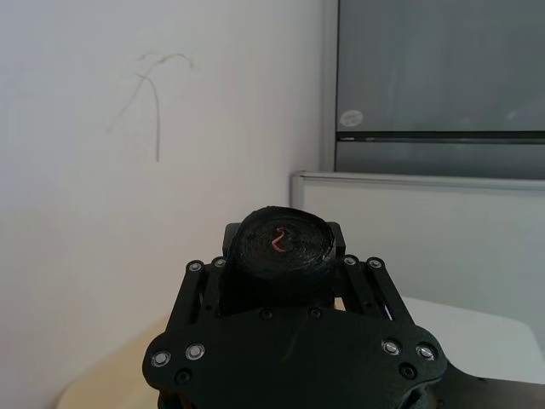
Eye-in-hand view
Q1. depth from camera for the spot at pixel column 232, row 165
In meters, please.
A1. 0.575 meters

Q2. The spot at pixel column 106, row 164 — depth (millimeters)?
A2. 355 millimeters

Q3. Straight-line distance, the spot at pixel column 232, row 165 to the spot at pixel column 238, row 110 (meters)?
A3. 0.093 meters

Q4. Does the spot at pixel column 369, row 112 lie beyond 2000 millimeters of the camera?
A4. no

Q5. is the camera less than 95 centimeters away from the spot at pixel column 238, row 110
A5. yes

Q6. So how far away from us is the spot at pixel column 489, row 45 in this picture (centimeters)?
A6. 84.1 centimeters

